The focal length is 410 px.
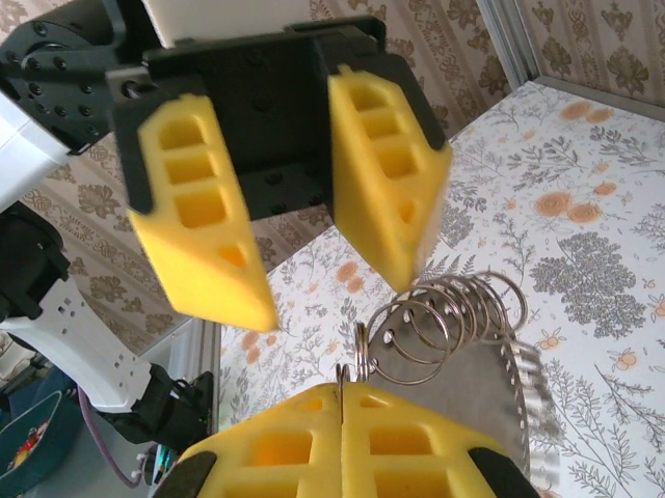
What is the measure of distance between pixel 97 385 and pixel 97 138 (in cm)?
37.0

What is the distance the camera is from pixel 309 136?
0.152 m

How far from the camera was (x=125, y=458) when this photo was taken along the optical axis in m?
0.673

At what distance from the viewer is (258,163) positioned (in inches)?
5.98

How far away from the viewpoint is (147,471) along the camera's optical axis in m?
0.594

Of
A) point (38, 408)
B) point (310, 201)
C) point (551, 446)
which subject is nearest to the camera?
point (310, 201)

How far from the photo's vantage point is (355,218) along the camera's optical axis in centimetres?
12.5

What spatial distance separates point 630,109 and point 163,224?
2.111 ft

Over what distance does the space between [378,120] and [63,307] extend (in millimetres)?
429

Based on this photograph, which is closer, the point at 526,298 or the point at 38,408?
the point at 526,298

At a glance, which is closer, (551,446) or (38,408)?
(551,446)

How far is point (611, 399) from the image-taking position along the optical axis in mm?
328

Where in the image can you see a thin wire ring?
(340, 377)

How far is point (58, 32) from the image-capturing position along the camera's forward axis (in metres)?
0.185

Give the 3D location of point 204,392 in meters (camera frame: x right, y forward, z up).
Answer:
(-0.209, 0.642, -0.229)

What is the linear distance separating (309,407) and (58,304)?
1.404 ft

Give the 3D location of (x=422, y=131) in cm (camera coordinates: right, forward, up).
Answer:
(2.4, 11.1, 3.2)

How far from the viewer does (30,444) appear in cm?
86.4
